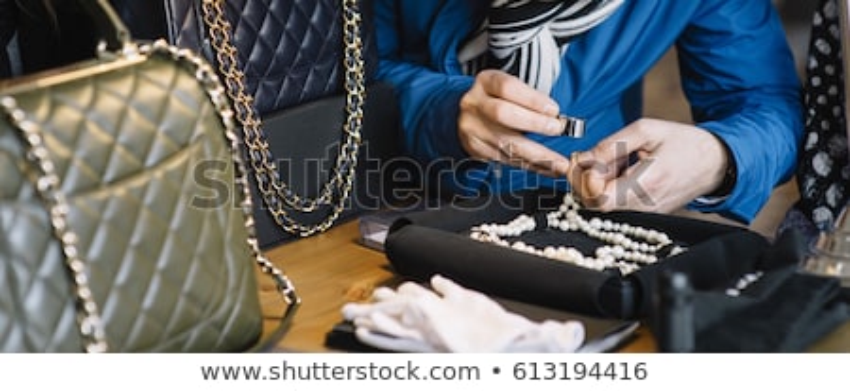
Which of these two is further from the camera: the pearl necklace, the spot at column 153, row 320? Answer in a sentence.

Between the pearl necklace and the spot at column 153, row 320, the one lying at greater depth is the pearl necklace.

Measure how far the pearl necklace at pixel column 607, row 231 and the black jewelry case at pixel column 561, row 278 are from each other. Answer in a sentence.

Measured point to point, the pearl necklace at pixel column 607, row 231 and the black jewelry case at pixel column 561, row 278 are 20 cm apart.

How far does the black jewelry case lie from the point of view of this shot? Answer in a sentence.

Relative to the camera, the black jewelry case sits at a depth of 161 cm.

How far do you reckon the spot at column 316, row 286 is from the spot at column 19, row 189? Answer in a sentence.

The spot at column 316, row 286 and the spot at column 19, row 189 are 37 cm apart.

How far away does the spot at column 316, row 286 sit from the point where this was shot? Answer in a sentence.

Measured from the camera, the spot at column 316, row 286 is 174 cm away.

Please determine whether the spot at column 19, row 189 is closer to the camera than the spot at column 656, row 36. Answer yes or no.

yes

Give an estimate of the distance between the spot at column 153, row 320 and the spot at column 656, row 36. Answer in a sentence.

The real-world distance between the spot at column 153, row 320 and the spot at column 656, row 36 is approximately 77 cm.

